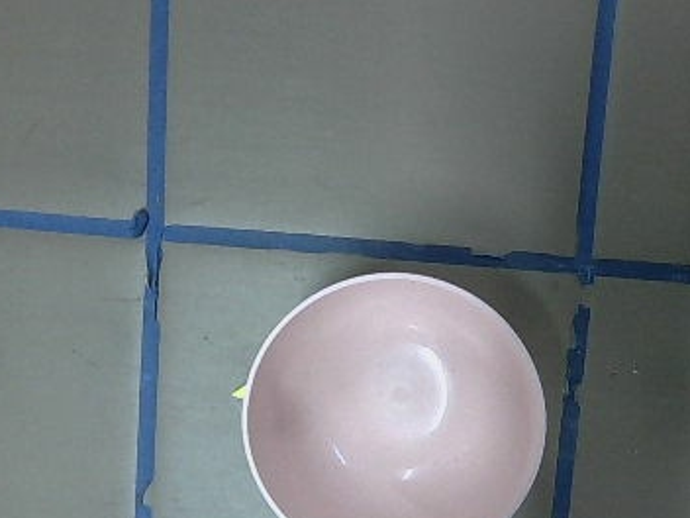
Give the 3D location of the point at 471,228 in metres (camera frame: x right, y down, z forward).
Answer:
(0.069, -0.017, 0.496)

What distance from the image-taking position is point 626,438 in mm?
494

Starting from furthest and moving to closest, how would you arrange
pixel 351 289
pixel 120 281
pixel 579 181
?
pixel 120 281, pixel 579 181, pixel 351 289

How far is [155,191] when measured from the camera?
0.51 meters

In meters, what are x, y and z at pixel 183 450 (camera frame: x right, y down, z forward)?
(-0.092, 0.109, 0.522)

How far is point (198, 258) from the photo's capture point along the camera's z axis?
51.4 centimetres

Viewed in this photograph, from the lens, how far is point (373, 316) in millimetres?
481

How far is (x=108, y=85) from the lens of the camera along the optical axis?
0.51 meters

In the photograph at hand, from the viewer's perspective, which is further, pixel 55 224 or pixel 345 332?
pixel 55 224

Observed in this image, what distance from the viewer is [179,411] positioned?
20.51 inches

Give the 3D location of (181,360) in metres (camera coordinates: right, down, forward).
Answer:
(-0.092, 0.057, 0.519)

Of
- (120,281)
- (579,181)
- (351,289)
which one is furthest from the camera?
(120,281)

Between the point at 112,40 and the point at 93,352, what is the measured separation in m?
0.17

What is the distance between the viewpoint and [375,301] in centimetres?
47.0

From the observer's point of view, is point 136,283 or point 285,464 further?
point 136,283

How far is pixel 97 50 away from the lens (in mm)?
511

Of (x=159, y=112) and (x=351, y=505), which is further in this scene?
(x=159, y=112)

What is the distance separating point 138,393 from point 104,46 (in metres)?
0.19

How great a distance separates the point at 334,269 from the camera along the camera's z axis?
19.91 inches

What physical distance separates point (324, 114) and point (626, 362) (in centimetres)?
21.5

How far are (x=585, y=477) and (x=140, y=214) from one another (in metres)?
0.29

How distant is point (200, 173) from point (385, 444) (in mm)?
180

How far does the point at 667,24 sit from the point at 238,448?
1.087 feet
